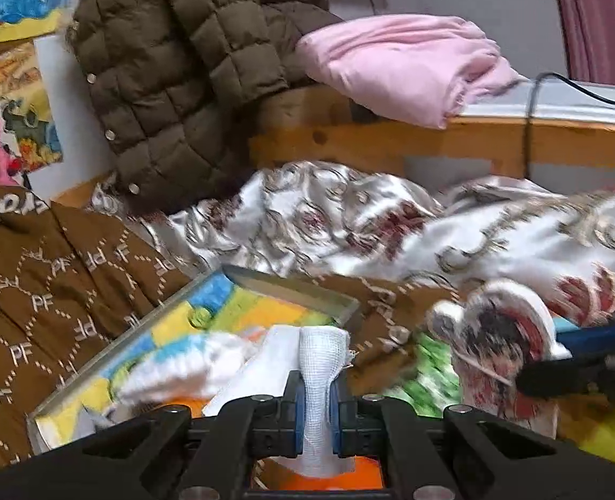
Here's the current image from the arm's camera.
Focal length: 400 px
Depth difference? the brown puffer jacket at [173, 54] vs. the shiny floral quilt at [367, 226]. Report lengths in mm. Reply in plain English. Answer: Measured from the camera, the brown puffer jacket at [173, 54] sits behind the shiny floral quilt at [367, 226] by 155 millimeters.
Checking: how far is the spot at [530, 148] from the spot at [474, 140]? Report lengths in mm. Reply in plain English. Answer: A straight line from the spot at [530, 148] to the spot at [474, 140] would be 80 millimeters long.
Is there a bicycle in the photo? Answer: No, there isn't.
Need the farther of the spot at [530, 148] and the spot at [39, 211] from the camera. Reply in plain English. Answer: Comparing the spot at [39, 211] and the spot at [530, 148], the more distant object is the spot at [39, 211].
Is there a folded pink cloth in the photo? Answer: Yes, a pink cloth is bundled up near the top.
Need depth of the spot at [365, 369] from the camera. Report lengths in mm. Reply in plain English. Answer: The depth of the spot at [365, 369] is 362 millimeters.
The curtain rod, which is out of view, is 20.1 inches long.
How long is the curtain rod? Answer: The curtain rod is 20.1 inches long.
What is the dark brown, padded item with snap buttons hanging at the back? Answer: It looks like a quilted puffer jacket.
